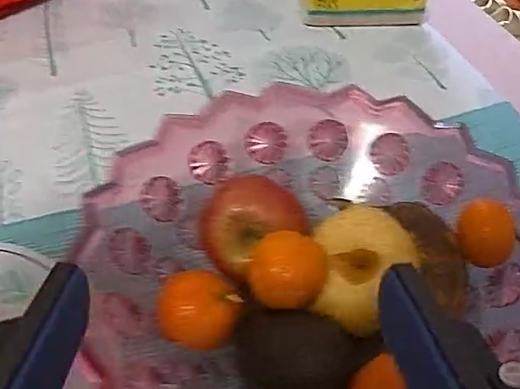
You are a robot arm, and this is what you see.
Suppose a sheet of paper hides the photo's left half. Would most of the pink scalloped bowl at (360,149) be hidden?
no
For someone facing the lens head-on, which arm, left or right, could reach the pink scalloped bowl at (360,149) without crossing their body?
left
